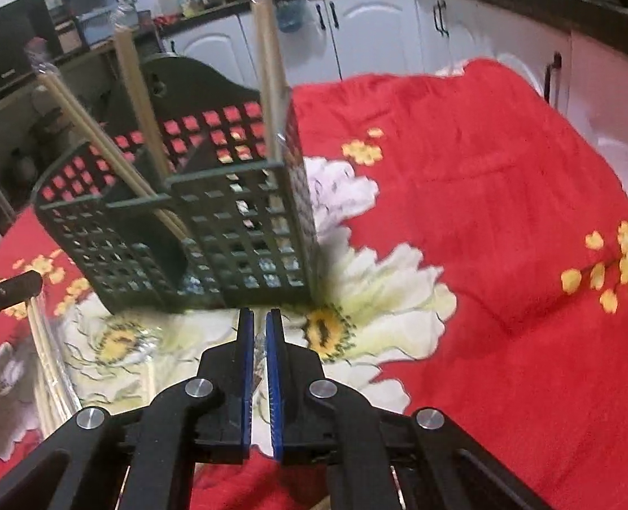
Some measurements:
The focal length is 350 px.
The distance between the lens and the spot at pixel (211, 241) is 7.5 in.
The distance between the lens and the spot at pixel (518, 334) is 7.0 in.
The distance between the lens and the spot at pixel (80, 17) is 35.5 in.
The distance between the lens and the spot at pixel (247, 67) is 59.2 in.
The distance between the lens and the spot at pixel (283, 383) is 3.4 in.
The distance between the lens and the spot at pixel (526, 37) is 16.5 in.
